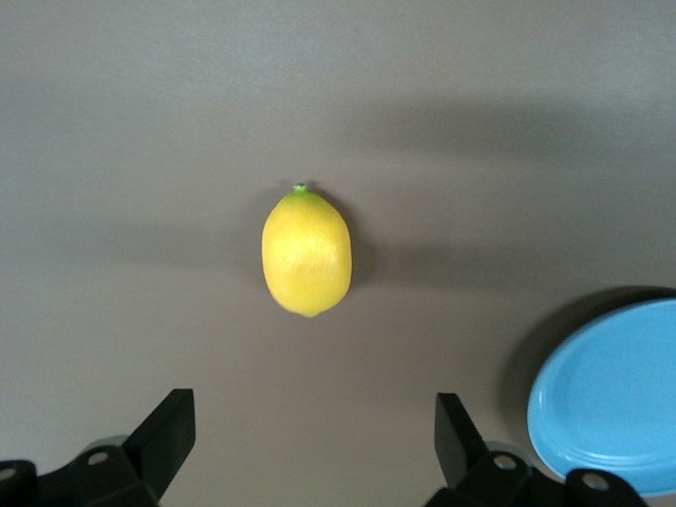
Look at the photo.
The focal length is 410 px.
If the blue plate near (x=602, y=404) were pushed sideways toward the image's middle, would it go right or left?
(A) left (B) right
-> (A)
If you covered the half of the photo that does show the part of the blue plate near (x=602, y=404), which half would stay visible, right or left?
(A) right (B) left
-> (B)
